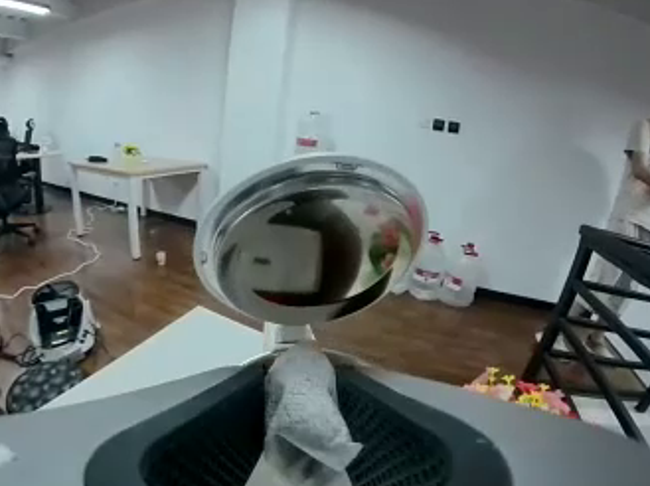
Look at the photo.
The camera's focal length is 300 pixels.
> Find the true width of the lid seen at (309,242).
4.7 inches
